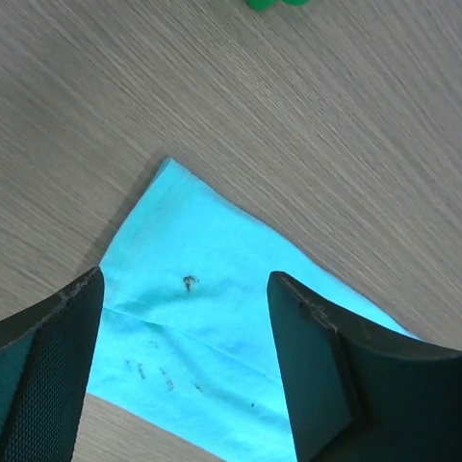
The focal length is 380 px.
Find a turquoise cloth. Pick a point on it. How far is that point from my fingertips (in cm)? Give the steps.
Where the fingertips would meet: pixel (188, 279), depth: about 14.9 cm
Turquoise cloth: pixel (187, 360), depth: about 29.7 cm
Forward = object depth - fingertip depth = 29.7 - 14.9 = 14.8 cm
Right of the fingertips: about -0.5 cm
Down from the fingertips: about 8.2 cm
Straight-line distance = sqrt(forward^2 + right^2 + down^2) = sqrt(14.8^2 + (-0.5)^2 + 8.2^2) = 16.9 cm
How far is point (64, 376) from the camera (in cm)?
10.1
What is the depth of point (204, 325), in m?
0.297
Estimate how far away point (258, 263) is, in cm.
30.4
